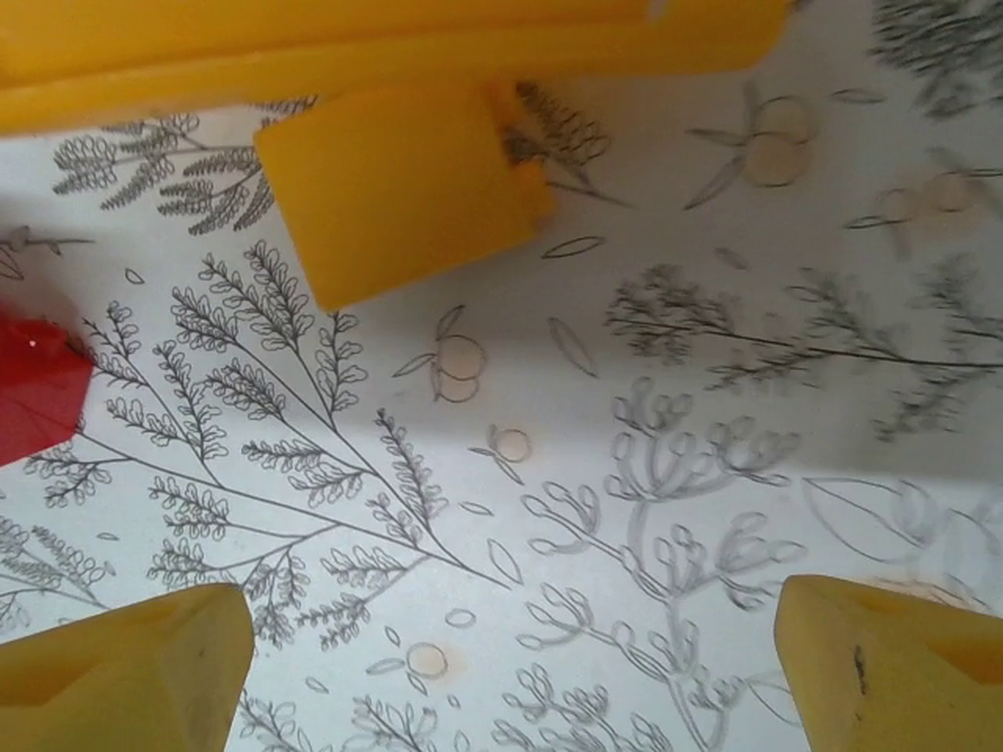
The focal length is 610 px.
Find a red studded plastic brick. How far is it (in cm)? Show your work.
Position in the image: (43, 376)
Edge pixels: (46, 323), (46, 447)
Span in the image = 447 - 323 = 124 px
True span ≈ 2.5 cm
Depth = focal length * true span / span in the image = 610 * 2.5 / 124 = 12.3 cm
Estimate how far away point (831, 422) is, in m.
0.114
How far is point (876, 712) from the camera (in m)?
0.071
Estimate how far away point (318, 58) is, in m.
0.077
